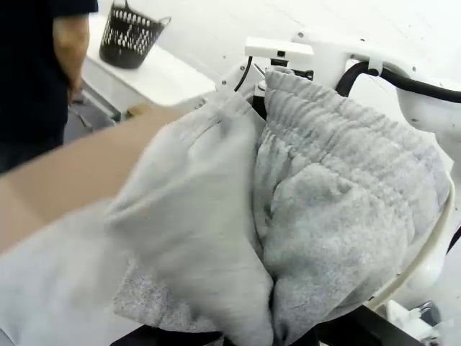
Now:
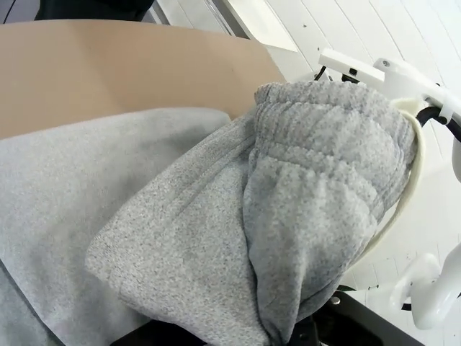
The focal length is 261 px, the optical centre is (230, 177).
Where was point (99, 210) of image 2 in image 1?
[46, 293]
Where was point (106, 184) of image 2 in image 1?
[46, 277]
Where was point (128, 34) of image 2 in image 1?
[38, 172]
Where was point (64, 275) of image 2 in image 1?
[35, 331]
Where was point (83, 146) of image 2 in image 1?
[28, 260]
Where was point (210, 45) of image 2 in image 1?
[107, 142]
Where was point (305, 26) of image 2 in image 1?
[224, 56]
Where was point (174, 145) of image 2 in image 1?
[86, 237]
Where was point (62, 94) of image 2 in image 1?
[9, 234]
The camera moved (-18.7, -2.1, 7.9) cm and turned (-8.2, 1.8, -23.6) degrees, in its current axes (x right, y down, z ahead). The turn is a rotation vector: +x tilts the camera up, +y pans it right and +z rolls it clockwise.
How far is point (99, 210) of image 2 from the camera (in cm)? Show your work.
Same point in image 1: (46, 293)
Lens distortion: too large to triangulate
Depth by eye: about 18.9 cm
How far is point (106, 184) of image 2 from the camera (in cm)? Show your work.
Same point in image 1: (46, 277)
Lens distortion: too large to triangulate
Depth by eye: about 20.1 cm
